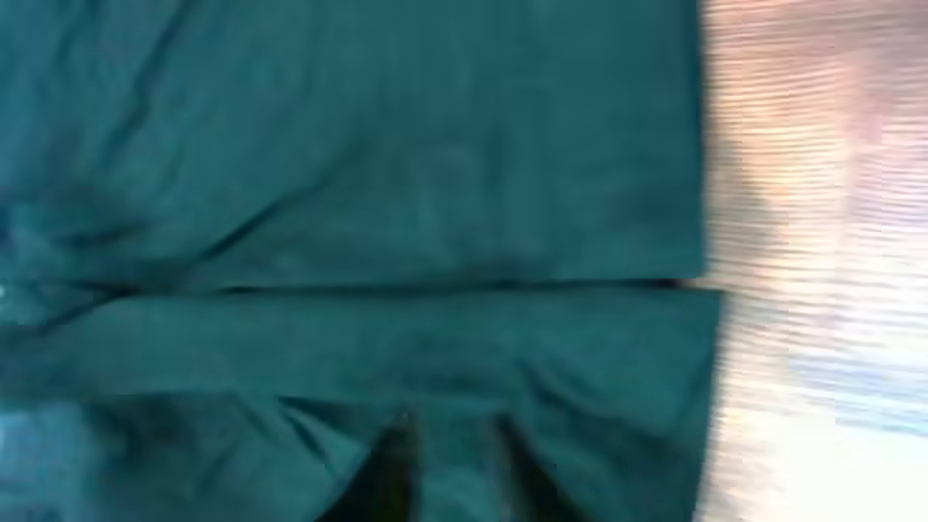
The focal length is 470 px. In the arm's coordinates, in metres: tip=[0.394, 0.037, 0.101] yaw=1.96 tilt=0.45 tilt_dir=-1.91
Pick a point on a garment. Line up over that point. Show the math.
Garment: pixel (353, 200)
Going straight down, the gripper lands at: (549, 310)
Error right in the image ≈ -0.096 m
Error up in the image ≈ 0.045 m
Image right, in the arm's axes = (cos(yaw), sin(yaw)) = (cos(1.96), sin(1.96)) = (-0.379, 0.925)
Image up, in the arm's axes = (-sin(yaw), cos(yaw)) = (-0.925, -0.379)
Move = error right * image right + error up * image up = -0.096 * (-0.379, 0.925) + 0.045 * (-0.925, -0.379) = (-0.005, -0.106) m
New position = tip + move = (0.394, 0.037) + (-0.005, -0.106) = (0.389, -0.069) m
Length of the move = sqrt((-0.005)^2 + (-0.106)^2) = 0.106 m
Lined up before the move (within 0.02 m)? 0.106 >= 0.02, so no
